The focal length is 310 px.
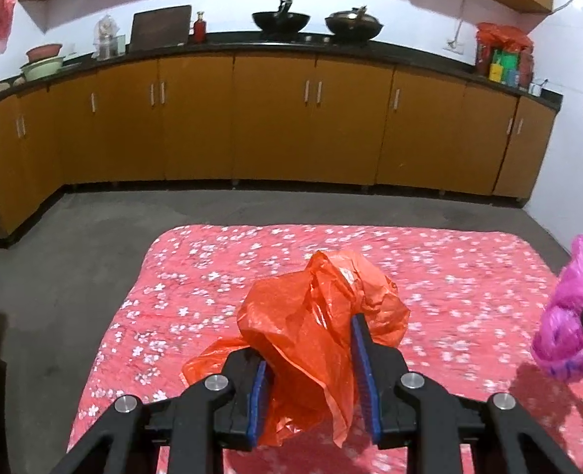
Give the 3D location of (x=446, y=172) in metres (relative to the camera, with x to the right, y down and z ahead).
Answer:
(0.870, -0.374, 1.552)

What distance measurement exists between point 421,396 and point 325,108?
57.87 inches

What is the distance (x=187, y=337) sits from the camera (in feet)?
0.783

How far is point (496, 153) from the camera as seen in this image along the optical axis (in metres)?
1.459

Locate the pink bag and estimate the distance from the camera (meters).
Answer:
(570, 317), 0.139 meters

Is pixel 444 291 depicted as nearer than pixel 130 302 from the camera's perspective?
No

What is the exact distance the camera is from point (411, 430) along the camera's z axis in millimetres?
58

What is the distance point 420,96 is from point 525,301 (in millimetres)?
1351

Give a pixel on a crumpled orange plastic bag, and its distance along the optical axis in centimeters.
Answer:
(317, 292), 11.8 centimeters

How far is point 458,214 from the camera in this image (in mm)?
1524

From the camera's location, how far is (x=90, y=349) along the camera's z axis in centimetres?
76.5

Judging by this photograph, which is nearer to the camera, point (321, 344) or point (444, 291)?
point (321, 344)

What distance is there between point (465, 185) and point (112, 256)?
1.885 metres

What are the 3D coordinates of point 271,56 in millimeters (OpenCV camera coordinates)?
(-105, -824, 1233)

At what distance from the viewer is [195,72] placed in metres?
1.254

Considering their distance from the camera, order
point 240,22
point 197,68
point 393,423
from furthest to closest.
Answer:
point 240,22 > point 197,68 > point 393,423

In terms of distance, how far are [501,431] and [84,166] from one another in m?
1.975

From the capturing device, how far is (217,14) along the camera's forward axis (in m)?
1.507

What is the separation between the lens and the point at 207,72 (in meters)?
1.258

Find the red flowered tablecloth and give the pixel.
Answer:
[441,272]
